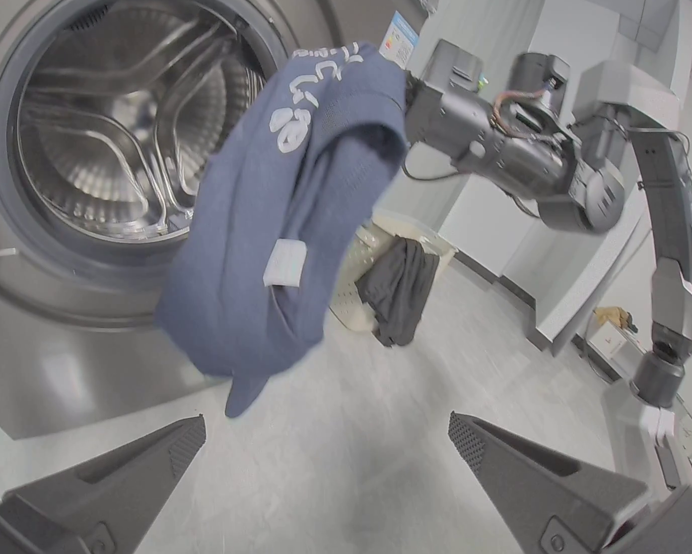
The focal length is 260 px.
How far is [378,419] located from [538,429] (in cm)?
73.8

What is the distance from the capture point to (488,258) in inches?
87.92

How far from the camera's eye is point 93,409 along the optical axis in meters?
0.272

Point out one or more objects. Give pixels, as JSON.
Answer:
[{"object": "hanging garment", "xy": [272, 224]}]

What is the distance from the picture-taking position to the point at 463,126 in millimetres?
165

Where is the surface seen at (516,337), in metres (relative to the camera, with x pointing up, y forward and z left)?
(-0.365, 1.449, -1.061)

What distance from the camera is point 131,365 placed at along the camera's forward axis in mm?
294

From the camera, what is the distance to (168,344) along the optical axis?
0.328 meters

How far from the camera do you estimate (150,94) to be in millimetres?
323

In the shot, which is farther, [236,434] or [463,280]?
[463,280]

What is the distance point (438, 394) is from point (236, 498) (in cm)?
64.3

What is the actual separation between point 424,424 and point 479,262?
2.009 m

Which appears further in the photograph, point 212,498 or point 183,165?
point 183,165

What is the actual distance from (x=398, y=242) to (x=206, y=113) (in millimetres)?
533

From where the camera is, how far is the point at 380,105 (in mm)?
132

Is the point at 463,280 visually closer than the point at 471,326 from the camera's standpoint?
No

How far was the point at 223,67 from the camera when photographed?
1.313 feet

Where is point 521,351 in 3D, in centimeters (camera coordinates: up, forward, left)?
(-41.3, 132.7, -101.8)
